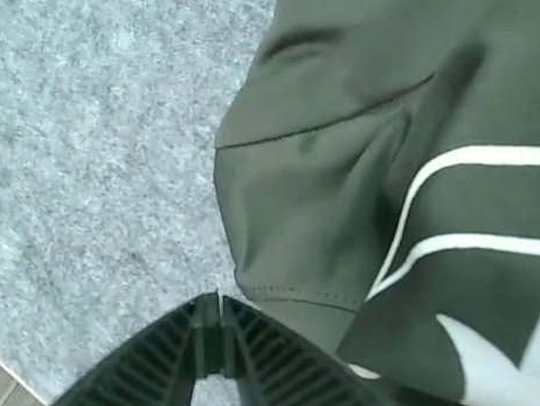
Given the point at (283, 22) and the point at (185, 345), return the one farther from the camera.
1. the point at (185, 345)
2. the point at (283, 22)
2
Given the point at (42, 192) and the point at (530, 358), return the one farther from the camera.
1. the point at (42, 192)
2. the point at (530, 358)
1
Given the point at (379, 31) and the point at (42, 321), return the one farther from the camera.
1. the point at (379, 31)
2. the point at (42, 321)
2
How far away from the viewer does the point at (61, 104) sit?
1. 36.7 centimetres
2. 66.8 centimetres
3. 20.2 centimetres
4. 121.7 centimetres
3
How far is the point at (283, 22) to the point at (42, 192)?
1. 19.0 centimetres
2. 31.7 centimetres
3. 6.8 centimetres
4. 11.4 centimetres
4
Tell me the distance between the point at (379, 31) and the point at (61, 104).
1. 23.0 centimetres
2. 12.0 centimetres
2
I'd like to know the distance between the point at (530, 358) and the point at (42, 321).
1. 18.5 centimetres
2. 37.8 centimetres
1
